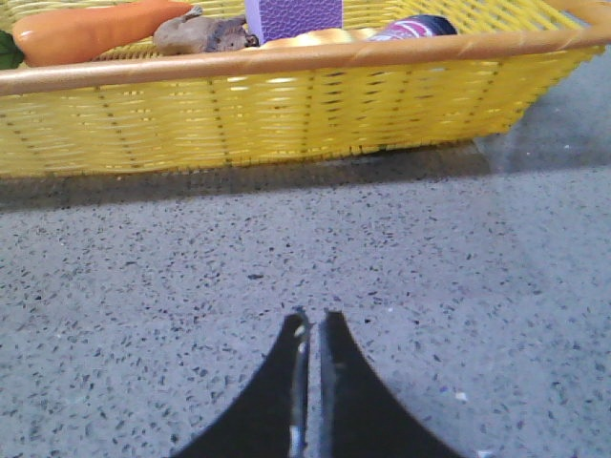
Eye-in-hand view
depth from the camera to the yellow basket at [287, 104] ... 20.9 centimetres
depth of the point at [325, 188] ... 24.3 centimetres
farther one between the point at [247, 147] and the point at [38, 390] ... the point at [247, 147]
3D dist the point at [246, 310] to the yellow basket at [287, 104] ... 9.3 centimetres
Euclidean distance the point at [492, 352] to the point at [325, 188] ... 11.6 centimetres
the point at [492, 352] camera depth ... 16.1 centimetres
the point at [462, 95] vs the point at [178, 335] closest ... the point at [178, 335]
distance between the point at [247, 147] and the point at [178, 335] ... 10.3 centimetres
